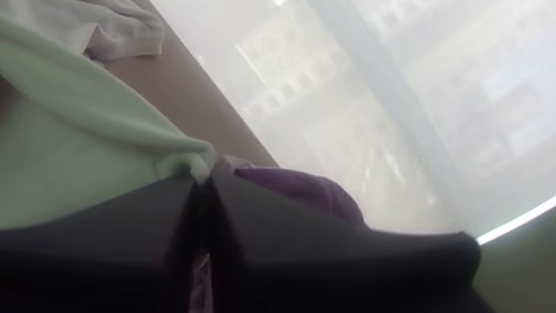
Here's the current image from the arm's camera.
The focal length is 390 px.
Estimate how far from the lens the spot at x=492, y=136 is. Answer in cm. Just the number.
70.0
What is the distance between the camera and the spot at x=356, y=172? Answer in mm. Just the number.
828
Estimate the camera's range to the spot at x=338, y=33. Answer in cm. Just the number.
70.1
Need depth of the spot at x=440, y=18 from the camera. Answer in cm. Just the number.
63.0
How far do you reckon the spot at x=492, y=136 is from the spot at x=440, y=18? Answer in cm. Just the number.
25.9
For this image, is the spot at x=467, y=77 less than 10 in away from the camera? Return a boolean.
False
